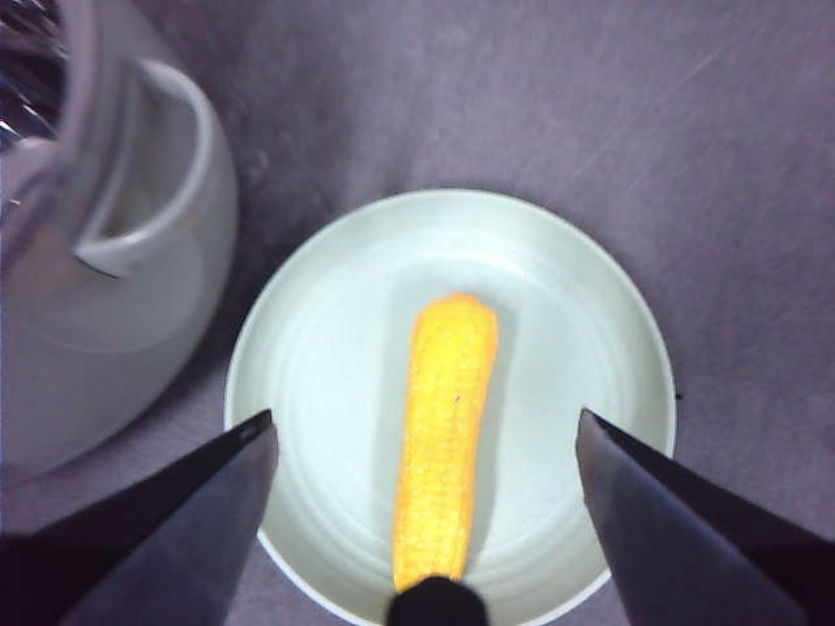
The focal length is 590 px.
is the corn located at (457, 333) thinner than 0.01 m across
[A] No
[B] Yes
[A] No
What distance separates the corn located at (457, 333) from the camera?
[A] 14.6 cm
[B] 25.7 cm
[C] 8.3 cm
[B] 25.7 cm
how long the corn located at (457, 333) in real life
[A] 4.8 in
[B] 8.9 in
[A] 4.8 in
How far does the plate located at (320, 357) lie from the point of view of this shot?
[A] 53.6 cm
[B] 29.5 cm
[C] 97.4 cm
[B] 29.5 cm
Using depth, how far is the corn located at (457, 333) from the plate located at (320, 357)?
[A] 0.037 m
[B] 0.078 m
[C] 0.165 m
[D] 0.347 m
[B] 0.078 m
